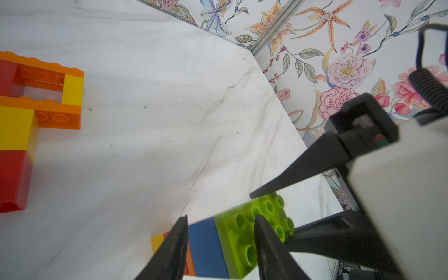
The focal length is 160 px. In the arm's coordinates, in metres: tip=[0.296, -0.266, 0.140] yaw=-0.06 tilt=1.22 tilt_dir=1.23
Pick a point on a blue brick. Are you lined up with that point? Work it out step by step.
Blue brick: at (203, 244)
Where the gripper would land if lowered straight down: (222, 225)
Gap right in the picture ≈ -0.001 m
Gap up in the picture ≈ -0.008 m
Picture right, in the arm's axes = (cos(yaw), sin(yaw)) = (cos(-0.06), sin(-0.06)) = (0.998, -0.060)
Picture up, in the arm's axes = (-sin(yaw), cos(yaw)) = (0.060, 0.998)
Move = gap right * picture right + gap up * picture up = -0.001 * (0.998, -0.060) + (-0.008) * (0.060, 0.998) = (-0.001, -0.008) m
New position = tip + move = (0.296, -0.266) + (-0.001, -0.008) = (0.295, -0.274) m
Distance to move = sqrt((-0.001)^2 + (-0.008)^2) = 0.008 m
Lined up (within 0.02 m)? 0.008 < 0.02, so yes
